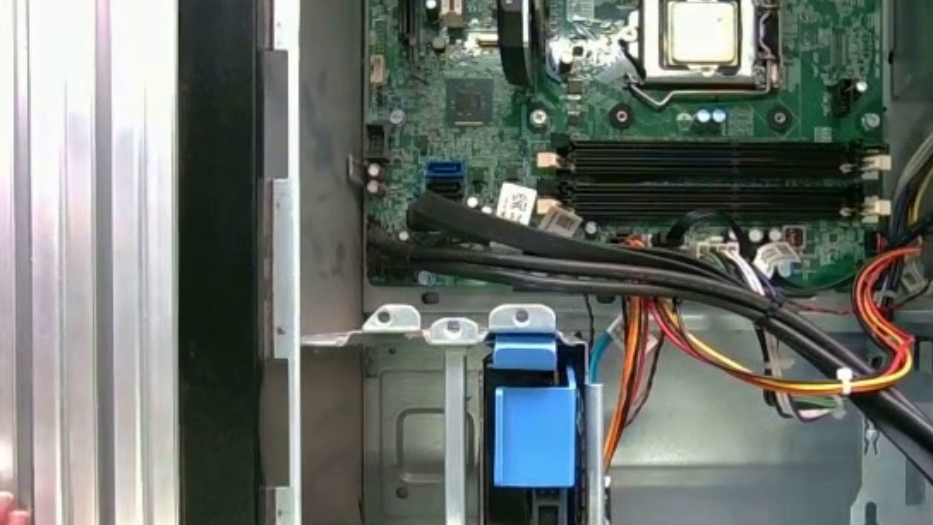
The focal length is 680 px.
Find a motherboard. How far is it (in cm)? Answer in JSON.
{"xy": [592, 69], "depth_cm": 31.9}
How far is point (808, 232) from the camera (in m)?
0.319
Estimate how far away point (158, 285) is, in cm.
33.3
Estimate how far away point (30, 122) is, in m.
0.330
